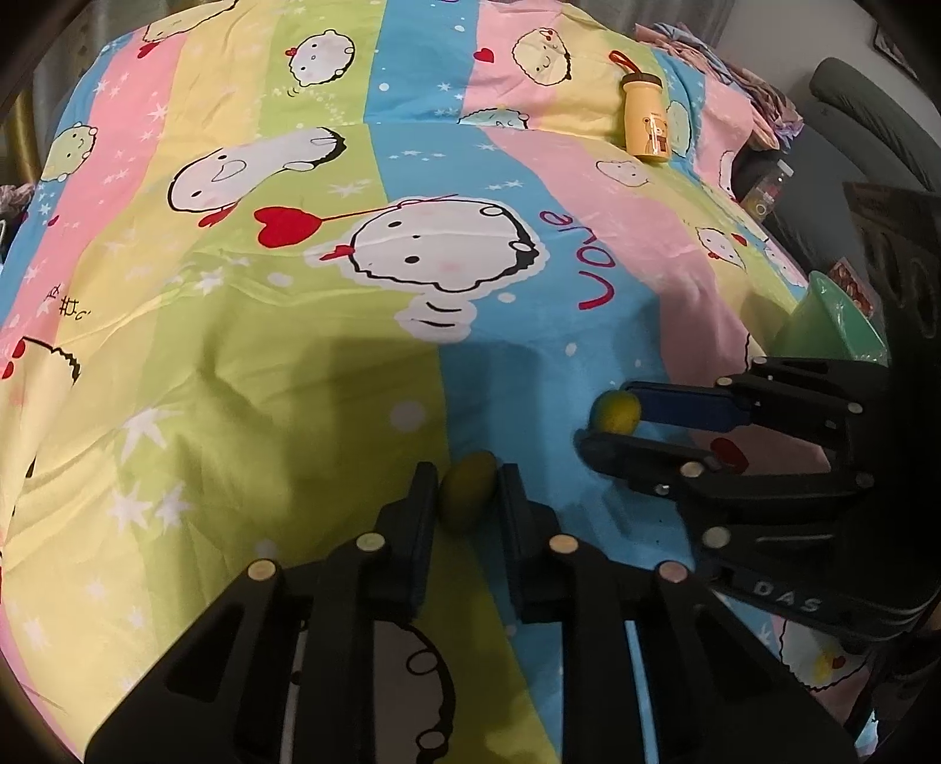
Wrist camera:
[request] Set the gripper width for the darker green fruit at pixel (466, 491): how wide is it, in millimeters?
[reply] 17 mm
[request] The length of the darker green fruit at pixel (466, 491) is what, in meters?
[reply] 0.030 m
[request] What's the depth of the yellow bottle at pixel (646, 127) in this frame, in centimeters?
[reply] 36.1 cm
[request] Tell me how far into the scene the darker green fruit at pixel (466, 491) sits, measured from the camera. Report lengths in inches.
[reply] 4.4 in
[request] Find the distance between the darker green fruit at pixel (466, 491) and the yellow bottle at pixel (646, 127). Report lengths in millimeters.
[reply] 521 mm
